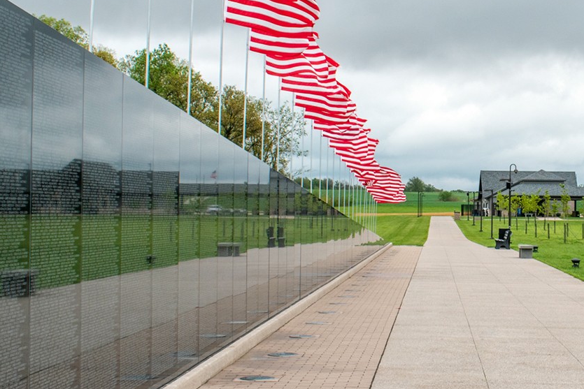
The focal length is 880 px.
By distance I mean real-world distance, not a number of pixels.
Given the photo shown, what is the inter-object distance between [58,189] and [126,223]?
153 cm

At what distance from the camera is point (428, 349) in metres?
12.0

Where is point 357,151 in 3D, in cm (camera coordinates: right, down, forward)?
(256, -170, 3456)

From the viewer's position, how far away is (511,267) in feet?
96.7

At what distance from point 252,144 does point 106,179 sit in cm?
6740

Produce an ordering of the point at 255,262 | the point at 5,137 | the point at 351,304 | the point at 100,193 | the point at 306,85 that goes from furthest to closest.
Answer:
the point at 306,85 > the point at 351,304 > the point at 255,262 > the point at 100,193 > the point at 5,137

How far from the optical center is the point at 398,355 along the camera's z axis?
11462mm

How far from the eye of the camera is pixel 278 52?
15.5 m

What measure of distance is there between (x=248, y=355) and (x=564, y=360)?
4093 mm

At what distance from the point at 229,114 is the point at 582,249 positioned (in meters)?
38.5

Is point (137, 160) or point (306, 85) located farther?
point (306, 85)

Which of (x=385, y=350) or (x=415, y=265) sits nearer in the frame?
(x=385, y=350)

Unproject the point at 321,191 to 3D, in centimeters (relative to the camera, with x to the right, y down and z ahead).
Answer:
(107, -10, 3177)

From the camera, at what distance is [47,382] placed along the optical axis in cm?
604

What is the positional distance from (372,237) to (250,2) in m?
36.4

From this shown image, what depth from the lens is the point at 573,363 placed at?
1068cm

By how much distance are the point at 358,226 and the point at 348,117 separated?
13.5 m

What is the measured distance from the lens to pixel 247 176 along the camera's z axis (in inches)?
524

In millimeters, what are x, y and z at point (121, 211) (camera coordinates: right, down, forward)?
(-1423, 146, 7582)

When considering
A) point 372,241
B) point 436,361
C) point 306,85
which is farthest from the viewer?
point 372,241

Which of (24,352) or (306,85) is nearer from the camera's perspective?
(24,352)

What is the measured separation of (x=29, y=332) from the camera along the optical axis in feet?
18.8

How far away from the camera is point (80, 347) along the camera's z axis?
666 cm
